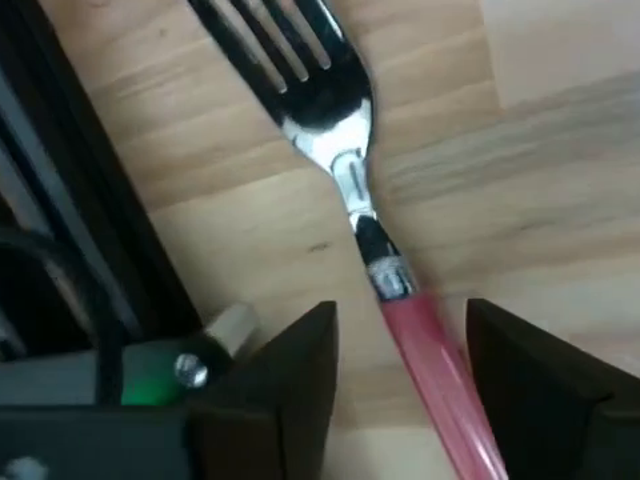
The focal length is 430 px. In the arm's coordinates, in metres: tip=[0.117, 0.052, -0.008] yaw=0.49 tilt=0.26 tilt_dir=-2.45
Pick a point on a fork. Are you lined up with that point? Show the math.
Fork: at (319, 104)
Where the gripper would land: (401, 316)
Gap right in the picture ≈ -0.023 m
Gap up in the picture ≈ 0.051 m
Picture right, in the arm's axes = (cos(yaw), sin(yaw)) = (cos(0.49), sin(0.49)) = (0.882, 0.471)
Picture up, in the arm's axes = (-sin(yaw), cos(yaw)) = (-0.471, 0.882)
Move = gap right · picture right + gap up · picture up = -0.023 · (0.882, 0.471) + 0.051 · (-0.471, 0.882) = (-0.044, 0.034) m
Target = tip + move = (0.117, 0.052) + (-0.044, 0.034) = (0.073, 0.086) m
Distance to move = √((-0.044)² + 0.034²) = 0.056 m
Lined up (within 0.02 m)? 0.056 ≥ 0.02, so no
